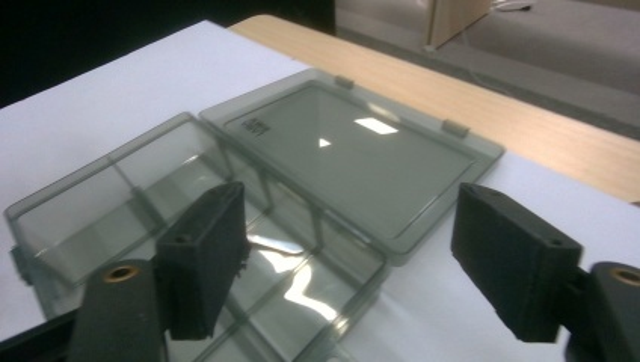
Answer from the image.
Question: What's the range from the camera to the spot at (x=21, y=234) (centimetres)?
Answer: The camera is 19.3 cm from the spot at (x=21, y=234).

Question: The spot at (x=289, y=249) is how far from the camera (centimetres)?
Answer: 20.9 cm, roughly.

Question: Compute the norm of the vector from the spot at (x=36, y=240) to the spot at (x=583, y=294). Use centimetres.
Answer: That's roughly 28.5 cm.

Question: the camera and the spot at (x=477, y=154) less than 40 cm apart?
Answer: yes

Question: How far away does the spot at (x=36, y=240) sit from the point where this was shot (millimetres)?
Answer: I'd say 217 mm.

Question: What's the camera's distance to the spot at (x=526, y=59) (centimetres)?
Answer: Somewhere near 142.8 cm.

